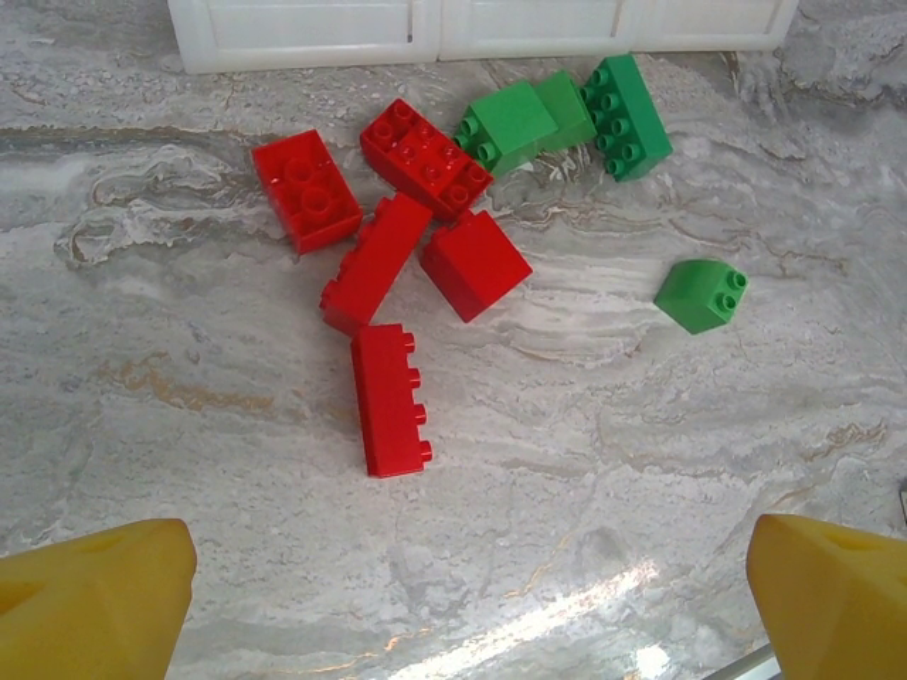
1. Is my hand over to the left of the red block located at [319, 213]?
no
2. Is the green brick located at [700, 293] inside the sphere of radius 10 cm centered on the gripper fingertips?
no
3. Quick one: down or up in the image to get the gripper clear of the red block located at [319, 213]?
down
